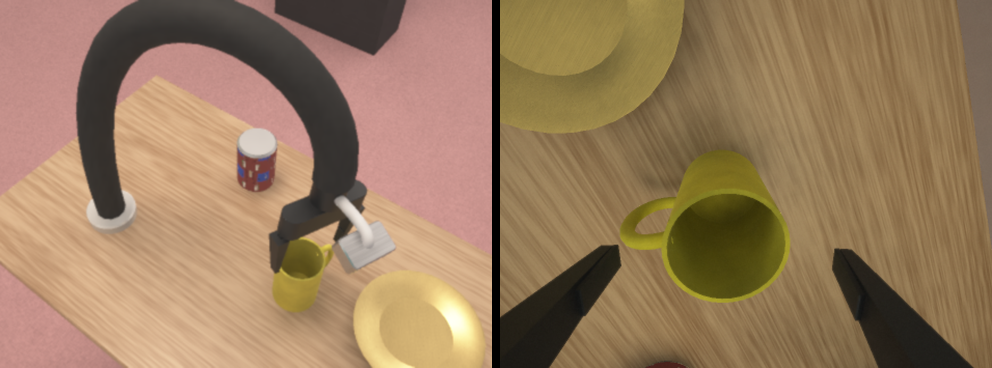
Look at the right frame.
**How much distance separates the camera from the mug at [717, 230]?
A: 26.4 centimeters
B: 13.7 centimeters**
A

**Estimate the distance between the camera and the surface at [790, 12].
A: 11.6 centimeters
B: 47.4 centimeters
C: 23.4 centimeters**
C

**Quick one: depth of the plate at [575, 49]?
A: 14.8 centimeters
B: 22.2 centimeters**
B

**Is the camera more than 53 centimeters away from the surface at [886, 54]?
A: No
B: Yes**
A

